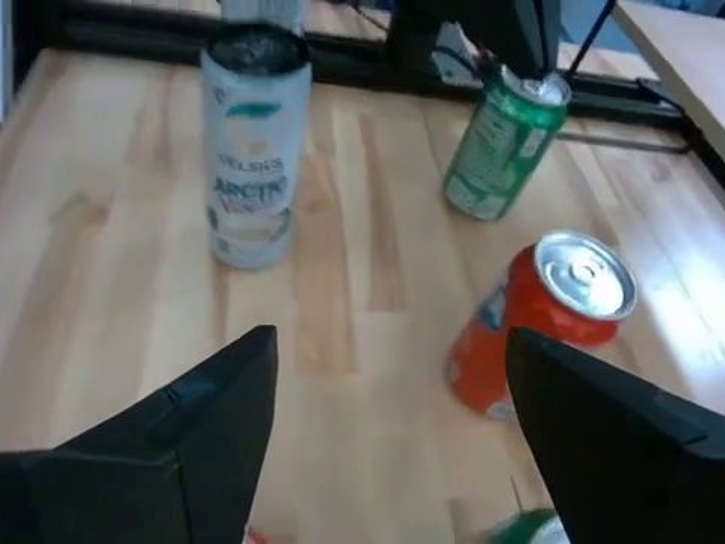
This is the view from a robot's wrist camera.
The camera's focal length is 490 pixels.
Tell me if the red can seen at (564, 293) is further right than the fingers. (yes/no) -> Yes
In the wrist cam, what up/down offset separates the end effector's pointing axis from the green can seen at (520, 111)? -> 3.8 cm up.
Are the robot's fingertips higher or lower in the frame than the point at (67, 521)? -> The robot's fingertips are higher in the frame.
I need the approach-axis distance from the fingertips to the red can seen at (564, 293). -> I'd say 12.2 cm.
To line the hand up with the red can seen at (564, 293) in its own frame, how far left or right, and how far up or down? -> Shift 8.8 cm right and 3.9 cm down.
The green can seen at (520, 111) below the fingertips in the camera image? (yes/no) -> No.
